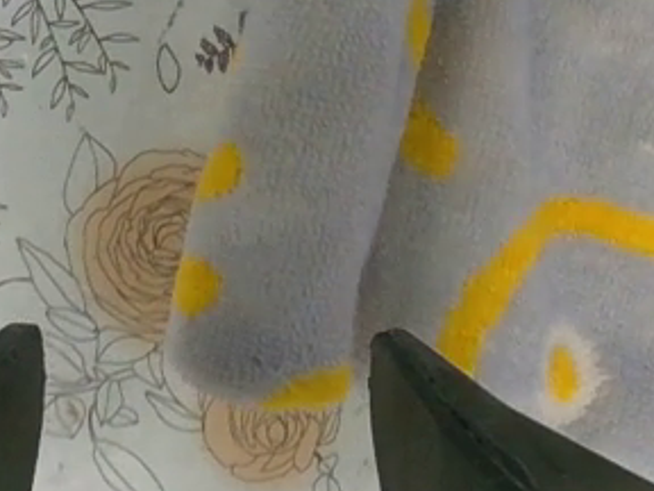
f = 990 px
Question: What's the range from the camera to the towel near (307, 130)? Measure in meters. Tell me briefly.
Answer: About 0.171 metres.

Question: What's the range from the camera to the spot at (282, 323)? Measure in meters. Tell me briefly.
Answer: Around 0.173 metres.

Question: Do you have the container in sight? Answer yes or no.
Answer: No

Question: Measure the straight-line distance from the spot at (19, 194) to the spot at (23, 51). Measure in meters. Tell me briefly.
Answer: About 0.028 metres apart.

